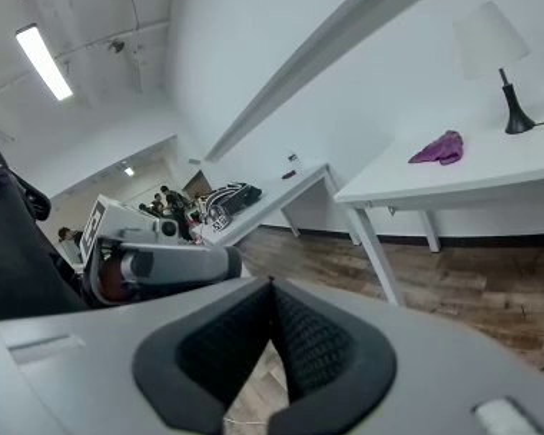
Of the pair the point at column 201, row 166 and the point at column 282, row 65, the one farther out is the point at column 201, row 166.
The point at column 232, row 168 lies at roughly three hundred two centimetres from the camera.
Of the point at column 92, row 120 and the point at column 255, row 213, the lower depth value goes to the point at column 255, row 213.
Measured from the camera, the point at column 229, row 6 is one hundred seven centimetres away.
